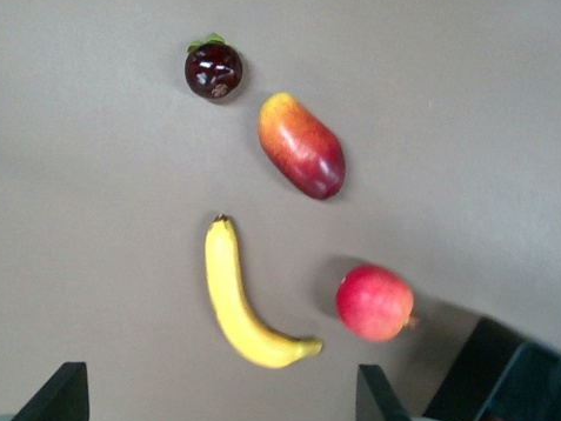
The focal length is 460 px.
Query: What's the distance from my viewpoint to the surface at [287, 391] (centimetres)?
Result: 54.4 cm.
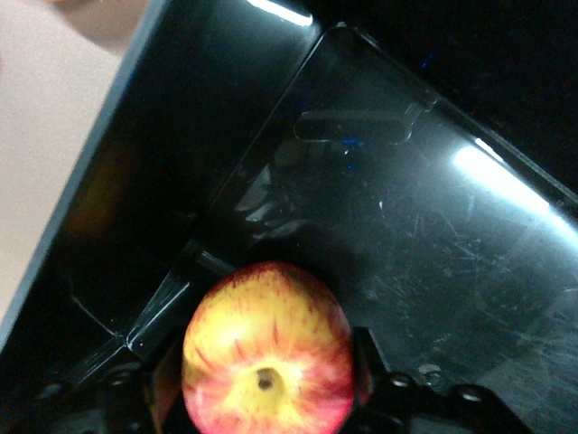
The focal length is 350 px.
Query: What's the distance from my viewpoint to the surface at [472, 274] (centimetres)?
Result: 16.4 cm.
